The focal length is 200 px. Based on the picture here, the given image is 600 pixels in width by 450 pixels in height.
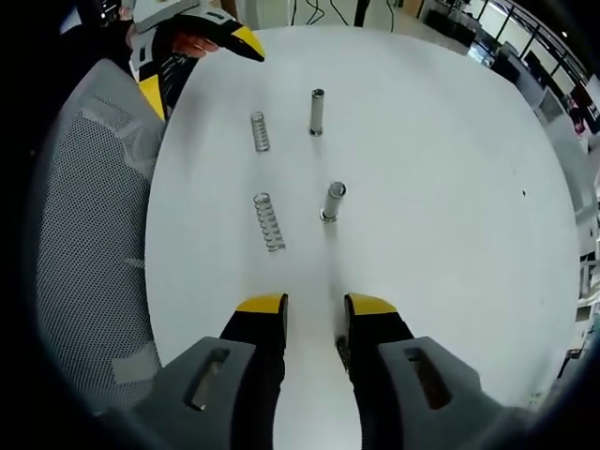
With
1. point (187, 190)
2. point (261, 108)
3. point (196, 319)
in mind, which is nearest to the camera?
point (196, 319)

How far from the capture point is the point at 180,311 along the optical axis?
0.146 metres

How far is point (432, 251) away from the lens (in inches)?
6.86

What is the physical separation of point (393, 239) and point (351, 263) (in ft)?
0.161

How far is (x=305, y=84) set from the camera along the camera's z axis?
25.5 cm

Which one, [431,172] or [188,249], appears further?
[431,172]

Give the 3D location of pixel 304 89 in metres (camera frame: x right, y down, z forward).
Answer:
(-0.004, -0.190, 0.250)

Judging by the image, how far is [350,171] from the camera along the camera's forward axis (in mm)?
202

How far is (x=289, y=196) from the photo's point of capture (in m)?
0.190

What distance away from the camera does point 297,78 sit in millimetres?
261

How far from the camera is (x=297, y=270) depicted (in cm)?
16.6

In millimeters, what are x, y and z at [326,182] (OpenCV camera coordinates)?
(20, -36, 197)

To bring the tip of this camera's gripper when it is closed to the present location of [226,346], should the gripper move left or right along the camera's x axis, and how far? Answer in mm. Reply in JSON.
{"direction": "left", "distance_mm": 36}

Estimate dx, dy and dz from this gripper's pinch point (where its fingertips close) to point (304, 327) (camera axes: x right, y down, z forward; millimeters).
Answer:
(-6, 30, 23)

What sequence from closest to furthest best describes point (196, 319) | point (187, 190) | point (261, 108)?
1. point (196, 319)
2. point (187, 190)
3. point (261, 108)

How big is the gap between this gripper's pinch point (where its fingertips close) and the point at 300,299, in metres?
0.034

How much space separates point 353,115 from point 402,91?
0.457 ft

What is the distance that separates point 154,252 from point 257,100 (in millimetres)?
235

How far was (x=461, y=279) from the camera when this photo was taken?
16.3cm

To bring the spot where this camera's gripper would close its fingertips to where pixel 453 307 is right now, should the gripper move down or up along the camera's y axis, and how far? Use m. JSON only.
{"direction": "down", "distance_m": 0.033}

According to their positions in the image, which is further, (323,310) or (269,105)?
(269,105)

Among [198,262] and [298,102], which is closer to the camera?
[198,262]

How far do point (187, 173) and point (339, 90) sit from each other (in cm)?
24.2

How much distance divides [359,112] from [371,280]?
0.211m

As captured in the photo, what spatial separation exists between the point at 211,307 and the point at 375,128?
272 mm

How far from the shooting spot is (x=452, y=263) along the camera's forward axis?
0.556 ft

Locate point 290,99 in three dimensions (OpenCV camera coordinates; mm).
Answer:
(-23, -164, 241)
